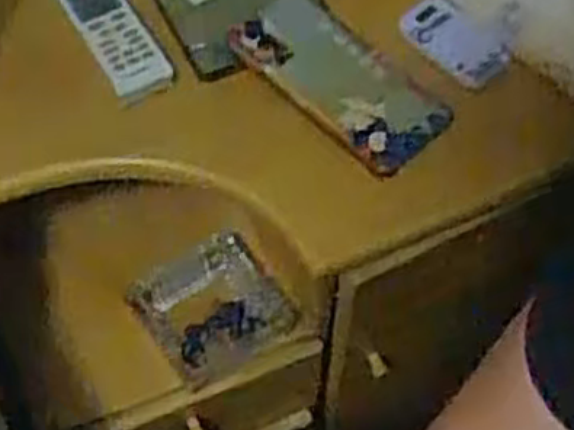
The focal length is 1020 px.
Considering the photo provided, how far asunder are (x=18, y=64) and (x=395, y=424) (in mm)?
477

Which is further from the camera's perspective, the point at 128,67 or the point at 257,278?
the point at 257,278

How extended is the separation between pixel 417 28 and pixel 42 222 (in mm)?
328

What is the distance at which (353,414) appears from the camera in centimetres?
93.4

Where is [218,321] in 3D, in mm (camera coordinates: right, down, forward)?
(-56, 88, 832)

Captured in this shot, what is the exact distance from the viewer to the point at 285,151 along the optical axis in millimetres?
809

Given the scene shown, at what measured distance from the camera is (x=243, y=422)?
35.96 inches

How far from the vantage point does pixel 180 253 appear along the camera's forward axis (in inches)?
34.10

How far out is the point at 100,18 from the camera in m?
0.77

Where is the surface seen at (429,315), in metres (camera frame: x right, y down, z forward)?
(0.122, 0.088, 0.888)

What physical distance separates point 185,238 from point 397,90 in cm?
22.3

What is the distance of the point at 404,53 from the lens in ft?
2.59

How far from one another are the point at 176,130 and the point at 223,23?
9.5cm

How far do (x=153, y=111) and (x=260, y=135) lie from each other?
3.34 inches

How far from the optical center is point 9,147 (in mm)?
773

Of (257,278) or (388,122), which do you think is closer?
(388,122)

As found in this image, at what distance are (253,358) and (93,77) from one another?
10.12 inches

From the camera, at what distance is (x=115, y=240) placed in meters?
0.84

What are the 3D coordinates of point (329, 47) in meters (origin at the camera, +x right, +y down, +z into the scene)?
(0.030, -0.124, 0.781)

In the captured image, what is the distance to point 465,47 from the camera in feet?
2.60
